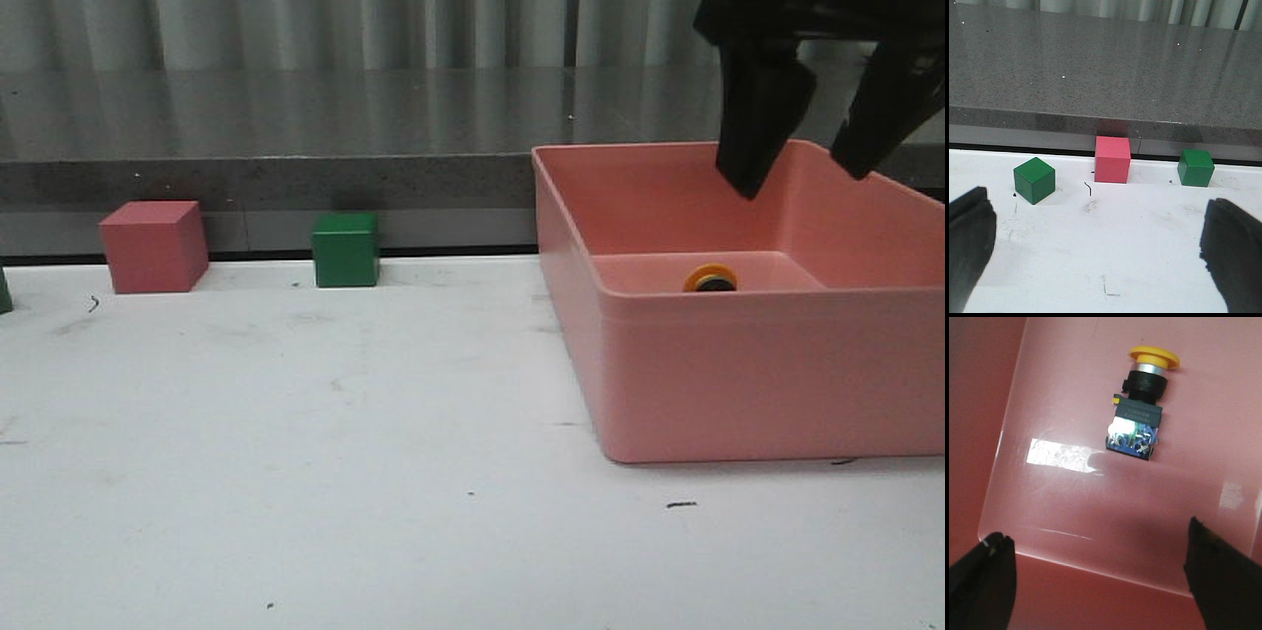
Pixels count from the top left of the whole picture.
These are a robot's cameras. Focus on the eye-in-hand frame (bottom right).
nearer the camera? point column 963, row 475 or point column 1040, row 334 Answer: point column 963, row 475
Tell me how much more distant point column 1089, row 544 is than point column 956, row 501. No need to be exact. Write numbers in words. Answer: four centimetres
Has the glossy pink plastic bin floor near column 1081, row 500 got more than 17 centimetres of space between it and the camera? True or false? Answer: true
